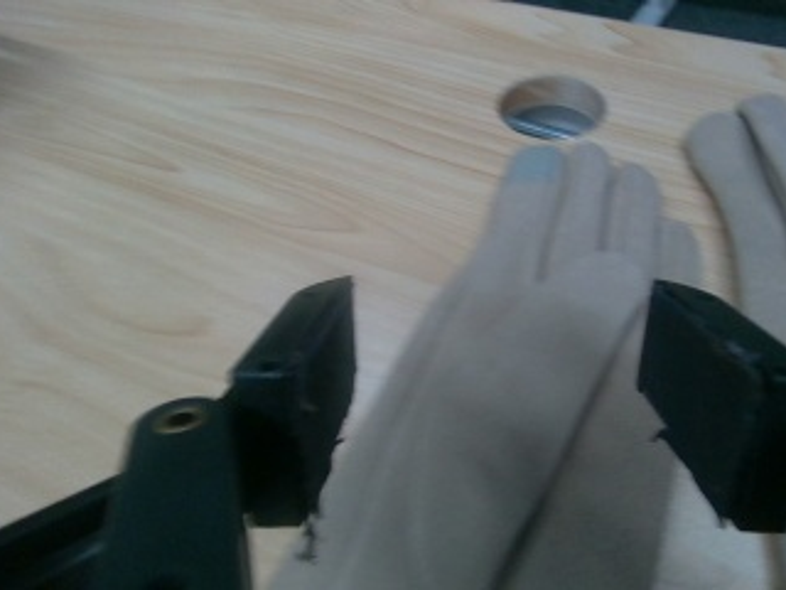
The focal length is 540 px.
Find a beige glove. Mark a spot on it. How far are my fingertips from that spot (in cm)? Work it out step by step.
Where the fingertips would meet: pixel (488, 325), depth ≈ 11.2 cm
Beige glove: pixel (499, 480), depth ≈ 13.4 cm
Forward = object depth - fingertip depth = 13.4 - 11.2 = 2.2 cm
Right of the fingertips ≈ 0.5 cm
Down from the fingertips ≈ 4.0 cm
Straight-line distance = √(forward² + right² + down²) = √(2.2² + 0.5² + 4.0²) = 4.6 cm
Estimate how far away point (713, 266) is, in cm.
18.7
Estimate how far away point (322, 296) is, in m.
0.093
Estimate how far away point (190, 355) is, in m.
0.183
